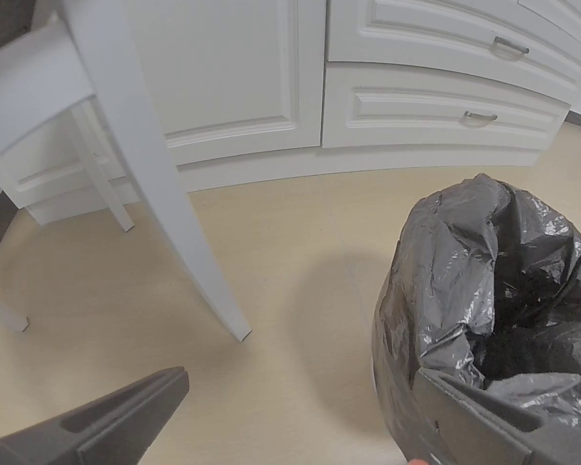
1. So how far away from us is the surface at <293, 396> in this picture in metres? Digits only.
0.297
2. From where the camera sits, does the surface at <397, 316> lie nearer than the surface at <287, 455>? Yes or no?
yes
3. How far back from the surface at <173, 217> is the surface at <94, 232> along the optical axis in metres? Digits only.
0.350
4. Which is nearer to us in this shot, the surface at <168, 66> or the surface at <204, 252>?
surface at <204, 252>
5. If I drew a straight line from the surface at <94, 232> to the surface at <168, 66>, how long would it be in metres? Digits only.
0.412
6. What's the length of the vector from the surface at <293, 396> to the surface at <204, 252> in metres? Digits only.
0.238
